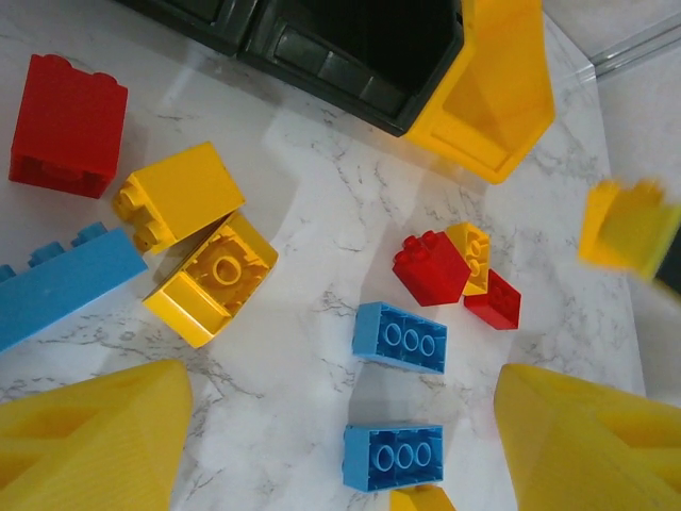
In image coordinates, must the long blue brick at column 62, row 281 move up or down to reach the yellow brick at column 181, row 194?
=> up
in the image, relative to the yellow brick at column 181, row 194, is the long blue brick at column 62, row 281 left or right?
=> left
